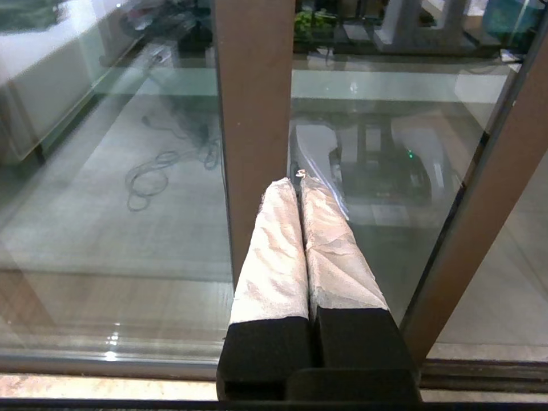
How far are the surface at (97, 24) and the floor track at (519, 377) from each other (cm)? Best guess: 125.6 cm.
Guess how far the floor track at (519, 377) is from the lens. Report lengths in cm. The floor track at (519, 377) sits about 101.3 cm away.
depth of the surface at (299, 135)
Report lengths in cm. The camera is 53.2 cm from the surface at (299, 135).
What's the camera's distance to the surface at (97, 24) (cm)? It's 41.8 cm away.
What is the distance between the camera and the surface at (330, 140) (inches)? Roughly 21.4 in.
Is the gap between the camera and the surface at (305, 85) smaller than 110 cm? yes
